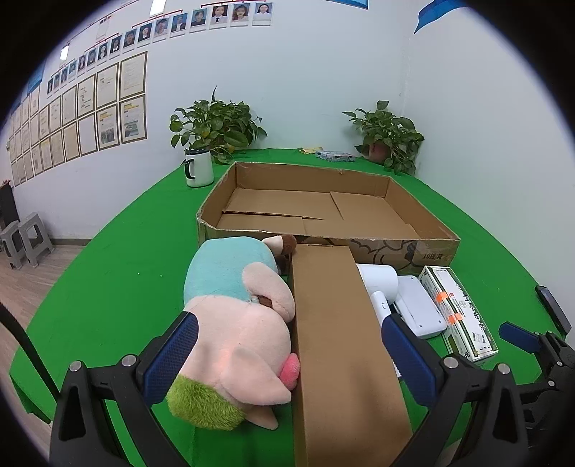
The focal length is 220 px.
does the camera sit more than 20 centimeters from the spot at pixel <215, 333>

nope

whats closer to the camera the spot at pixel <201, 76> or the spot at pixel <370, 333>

the spot at pixel <370, 333>

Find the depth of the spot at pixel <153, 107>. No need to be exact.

95 centimeters

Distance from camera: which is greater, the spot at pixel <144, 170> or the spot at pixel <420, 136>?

the spot at pixel <144, 170>

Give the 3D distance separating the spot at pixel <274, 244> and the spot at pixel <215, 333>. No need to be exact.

14 centimeters

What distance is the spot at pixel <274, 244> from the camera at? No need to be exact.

26 centimeters

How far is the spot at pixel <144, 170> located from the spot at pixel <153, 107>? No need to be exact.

42 centimeters

